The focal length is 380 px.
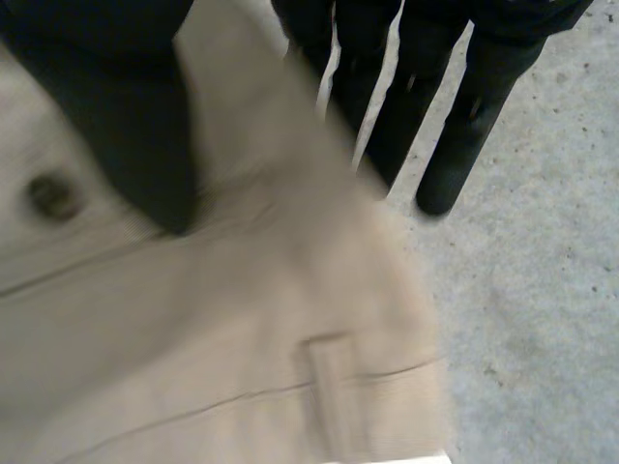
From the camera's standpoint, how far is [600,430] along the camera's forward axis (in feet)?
1.481

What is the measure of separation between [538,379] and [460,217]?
22.9 cm

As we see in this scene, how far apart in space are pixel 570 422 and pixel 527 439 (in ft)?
0.183

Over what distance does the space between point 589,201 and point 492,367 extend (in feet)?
0.802

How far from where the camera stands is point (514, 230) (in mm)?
498

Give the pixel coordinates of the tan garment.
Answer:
(214, 338)

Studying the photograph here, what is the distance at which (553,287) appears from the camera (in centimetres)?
47.5

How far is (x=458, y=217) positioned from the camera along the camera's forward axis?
532 millimetres

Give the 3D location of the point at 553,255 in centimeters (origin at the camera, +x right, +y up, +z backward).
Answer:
(31.2, -3.4, -47.6)

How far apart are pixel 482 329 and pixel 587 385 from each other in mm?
129

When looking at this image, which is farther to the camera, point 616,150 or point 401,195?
point 401,195

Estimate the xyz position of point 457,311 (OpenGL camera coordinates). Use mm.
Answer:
(212, -116, -530)

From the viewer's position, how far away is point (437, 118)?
0.547m

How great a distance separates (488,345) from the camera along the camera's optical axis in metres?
0.510

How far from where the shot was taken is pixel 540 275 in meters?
0.482

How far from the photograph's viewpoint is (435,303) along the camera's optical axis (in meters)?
0.545
